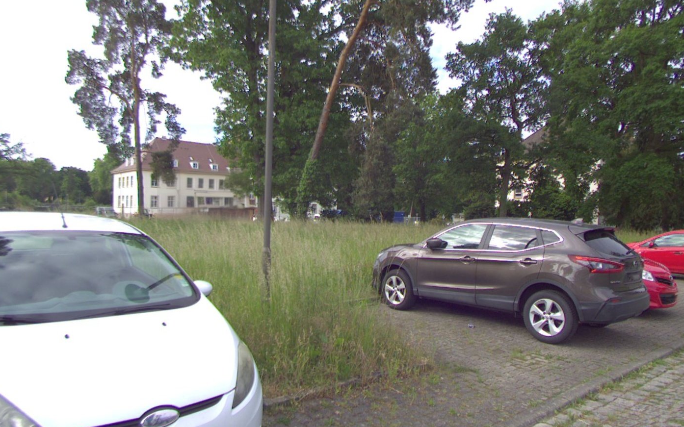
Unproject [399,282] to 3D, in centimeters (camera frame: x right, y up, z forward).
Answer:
(98, -114, 833)

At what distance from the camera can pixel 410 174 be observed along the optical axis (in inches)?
2318

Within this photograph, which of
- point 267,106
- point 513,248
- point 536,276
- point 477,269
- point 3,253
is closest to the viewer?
point 3,253

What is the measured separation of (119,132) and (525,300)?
150 feet

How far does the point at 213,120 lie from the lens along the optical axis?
119 feet

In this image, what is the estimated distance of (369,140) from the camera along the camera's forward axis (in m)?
28.8

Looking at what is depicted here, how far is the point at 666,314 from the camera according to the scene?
27.5 feet

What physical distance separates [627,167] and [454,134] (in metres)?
16.3

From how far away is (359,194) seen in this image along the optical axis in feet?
96.5

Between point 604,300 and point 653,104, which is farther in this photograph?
point 653,104

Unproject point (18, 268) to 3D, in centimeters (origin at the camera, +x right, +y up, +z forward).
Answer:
(-293, -48, 435)

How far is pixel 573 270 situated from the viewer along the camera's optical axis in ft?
20.3

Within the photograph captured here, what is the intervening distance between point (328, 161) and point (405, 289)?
977 inches

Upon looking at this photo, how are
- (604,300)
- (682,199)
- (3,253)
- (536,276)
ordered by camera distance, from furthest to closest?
(682,199) → (536,276) → (604,300) → (3,253)

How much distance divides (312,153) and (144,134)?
21.5 m

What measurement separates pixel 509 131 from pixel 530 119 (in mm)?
11625

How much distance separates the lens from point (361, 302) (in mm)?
8405

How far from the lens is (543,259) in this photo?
6468mm

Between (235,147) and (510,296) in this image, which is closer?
(510,296)

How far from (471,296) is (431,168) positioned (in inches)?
2166

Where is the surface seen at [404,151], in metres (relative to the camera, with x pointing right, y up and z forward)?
(7.41, 7.12, 58.17)

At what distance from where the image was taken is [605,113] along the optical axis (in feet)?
154

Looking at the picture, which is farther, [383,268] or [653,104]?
[653,104]
